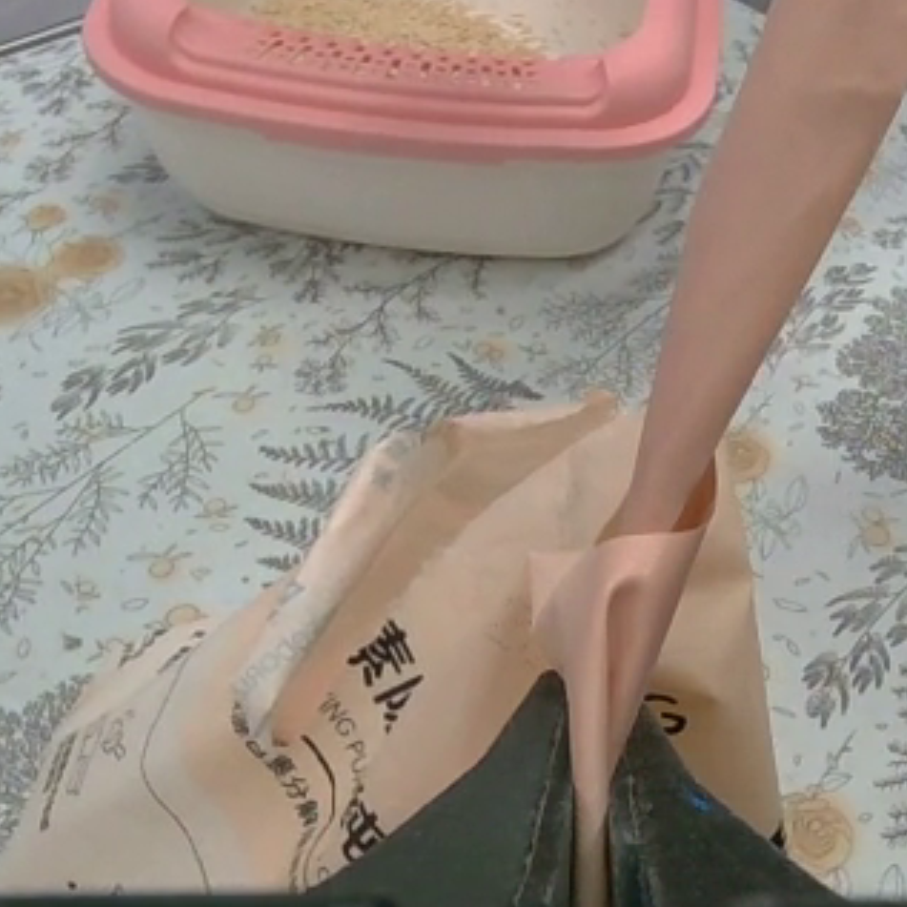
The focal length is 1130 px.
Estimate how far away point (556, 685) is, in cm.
14.0
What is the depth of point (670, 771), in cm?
10.9
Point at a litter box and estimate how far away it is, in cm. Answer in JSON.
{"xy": [450, 64], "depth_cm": 47.8}
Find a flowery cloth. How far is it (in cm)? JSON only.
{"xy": [38, 407], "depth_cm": 45.1}
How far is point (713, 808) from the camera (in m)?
0.098
